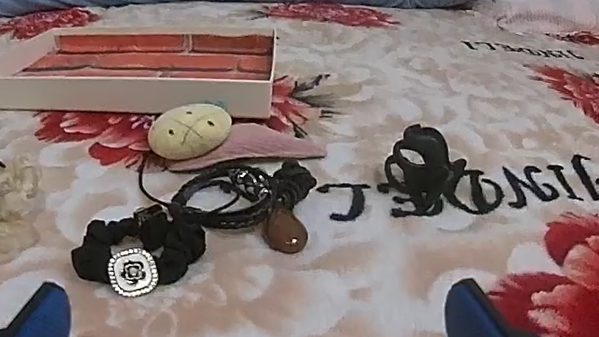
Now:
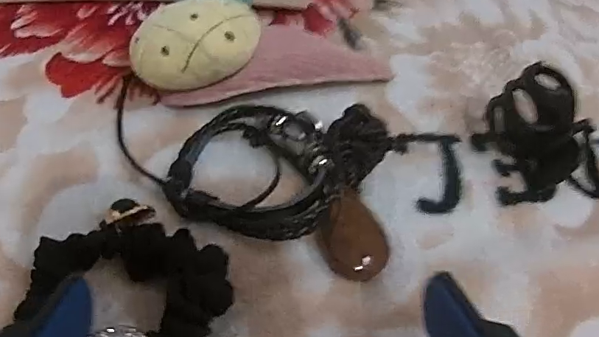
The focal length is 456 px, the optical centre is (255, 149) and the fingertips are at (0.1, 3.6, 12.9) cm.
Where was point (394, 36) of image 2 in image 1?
[332, 133]
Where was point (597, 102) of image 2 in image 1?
[489, 157]
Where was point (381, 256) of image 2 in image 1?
[302, 240]
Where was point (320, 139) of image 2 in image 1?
[265, 181]
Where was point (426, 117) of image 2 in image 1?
[345, 174]
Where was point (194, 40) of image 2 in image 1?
[189, 126]
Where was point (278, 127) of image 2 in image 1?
[241, 179]
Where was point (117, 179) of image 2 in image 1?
[139, 203]
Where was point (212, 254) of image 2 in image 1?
[195, 229]
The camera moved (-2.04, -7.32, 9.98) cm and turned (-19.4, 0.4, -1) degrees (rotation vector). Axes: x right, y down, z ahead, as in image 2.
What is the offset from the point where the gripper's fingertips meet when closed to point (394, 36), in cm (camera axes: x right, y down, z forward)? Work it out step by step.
Match in image 1: (332, 133)
Lens distortion: too large to triangulate
Estimated depth ≈ 26.5 cm
Right of the camera ≈ 8.6 cm
Down from the camera ≈ -6.9 cm
Offset = (right, down, depth) - fingertips = (8.6, -6.9, 26.5) - (0.1, 3.6, 12.9) = (8.5, -10.5, 13.6) cm
If I closed now, would that point be between the fingertips? no
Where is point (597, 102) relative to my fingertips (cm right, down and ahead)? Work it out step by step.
Match in image 1: (489, 157)
Lens distortion: too large to triangulate
Estimated depth ≈ 22.3 cm
Right of the camera ≈ 21.2 cm
Down from the camera ≈ -2.9 cm
Offset = (right, down, depth) - fingertips = (21.2, -2.9, 22.3) - (0.1, 3.6, 12.9) = (21.1, -6.5, 9.4) cm
If I closed now, would that point be between the fingertips? no
